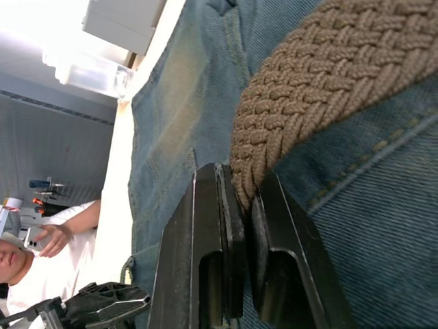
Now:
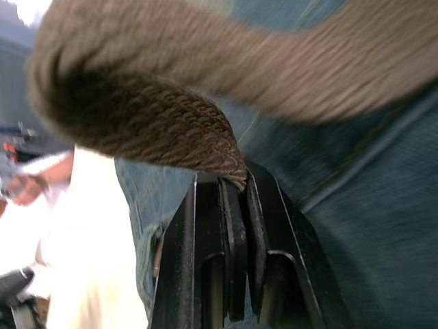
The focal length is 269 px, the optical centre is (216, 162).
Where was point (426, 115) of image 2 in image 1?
out of view
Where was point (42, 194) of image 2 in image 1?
[67, 243]
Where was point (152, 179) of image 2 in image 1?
hidden
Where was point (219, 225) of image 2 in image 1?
on the gripper
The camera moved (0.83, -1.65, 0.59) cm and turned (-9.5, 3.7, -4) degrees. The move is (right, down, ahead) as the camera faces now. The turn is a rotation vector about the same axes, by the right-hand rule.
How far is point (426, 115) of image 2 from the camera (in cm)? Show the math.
In image 1: out of view, so can't triangulate
Depth: about 6.8 cm
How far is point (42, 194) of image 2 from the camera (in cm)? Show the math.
In image 1: (67, 243)
Lens distortion: small
Corrected for the turn = (67, 243) rotated by (9.5, -3.7, 4) degrees = (45, 187)
Parallax in y = 187 - 194 = -7 px, too small to triangulate
Depth: about 88.1 cm
